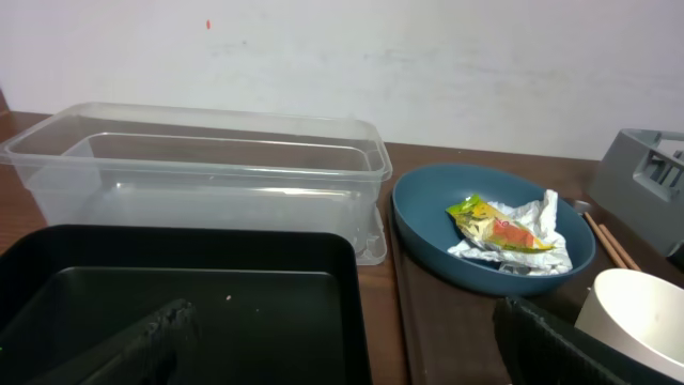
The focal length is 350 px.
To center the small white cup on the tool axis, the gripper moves 20.0 centimeters right and 11.0 centimeters down.
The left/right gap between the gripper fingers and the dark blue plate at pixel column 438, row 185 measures 11.8 centimeters right.
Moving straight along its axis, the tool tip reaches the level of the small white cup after 10.7 centimeters.
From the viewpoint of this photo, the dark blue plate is 43.7 centimeters away.
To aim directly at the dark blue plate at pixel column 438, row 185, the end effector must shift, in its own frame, down.
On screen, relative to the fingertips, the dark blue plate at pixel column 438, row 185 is higher.
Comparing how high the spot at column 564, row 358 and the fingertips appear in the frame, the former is lower.
